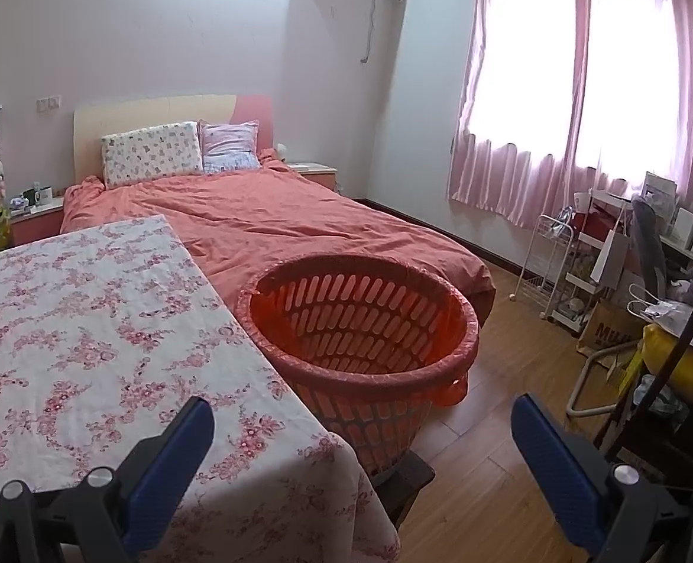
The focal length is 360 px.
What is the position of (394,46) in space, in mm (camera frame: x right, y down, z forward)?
(423, -2226, 2893)

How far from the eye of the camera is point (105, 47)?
1.640 meters

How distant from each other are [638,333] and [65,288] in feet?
6.799

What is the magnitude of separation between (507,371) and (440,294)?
1206 mm

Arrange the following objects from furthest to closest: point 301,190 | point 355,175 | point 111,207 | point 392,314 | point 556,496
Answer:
point 355,175
point 301,190
point 111,207
point 392,314
point 556,496

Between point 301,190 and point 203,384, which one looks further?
point 301,190

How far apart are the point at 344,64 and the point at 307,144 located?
0.826 meters

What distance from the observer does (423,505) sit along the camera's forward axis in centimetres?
87.6

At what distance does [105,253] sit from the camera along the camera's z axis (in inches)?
17.81

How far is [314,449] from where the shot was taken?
0.713 ft

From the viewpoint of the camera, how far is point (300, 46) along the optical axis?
2.514 meters

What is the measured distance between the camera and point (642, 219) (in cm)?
90.1

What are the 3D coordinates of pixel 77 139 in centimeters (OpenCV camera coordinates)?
(-174.5, -94.0, 174.4)

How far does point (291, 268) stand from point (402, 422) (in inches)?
9.98

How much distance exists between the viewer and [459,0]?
225.4cm

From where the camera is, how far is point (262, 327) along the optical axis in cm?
43.0

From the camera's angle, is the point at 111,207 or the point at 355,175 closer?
the point at 111,207

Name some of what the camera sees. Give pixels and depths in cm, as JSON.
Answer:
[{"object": "bed", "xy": [284, 212], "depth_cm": 159.7}, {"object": "wooden floor", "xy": [491, 484], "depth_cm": 93.9}, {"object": "orange slatted basket", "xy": [360, 330], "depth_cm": 57.3}]
